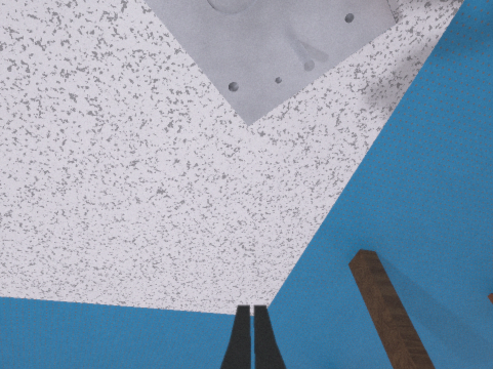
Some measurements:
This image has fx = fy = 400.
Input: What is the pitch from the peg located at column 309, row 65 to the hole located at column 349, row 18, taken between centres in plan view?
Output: approximately 0.04 m
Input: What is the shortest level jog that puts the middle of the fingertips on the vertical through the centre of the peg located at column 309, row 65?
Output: approximately 0.07 m
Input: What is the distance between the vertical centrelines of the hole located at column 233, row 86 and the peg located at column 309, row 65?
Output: approximately 0.05 m
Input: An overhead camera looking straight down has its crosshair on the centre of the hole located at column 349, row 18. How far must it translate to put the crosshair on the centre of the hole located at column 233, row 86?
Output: approximately 0.09 m
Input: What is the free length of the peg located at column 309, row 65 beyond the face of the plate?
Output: approximately 0.04 m
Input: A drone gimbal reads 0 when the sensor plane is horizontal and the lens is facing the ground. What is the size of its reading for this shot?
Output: approximately 40°
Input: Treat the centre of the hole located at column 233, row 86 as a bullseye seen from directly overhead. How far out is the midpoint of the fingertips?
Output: approximately 0.05 m
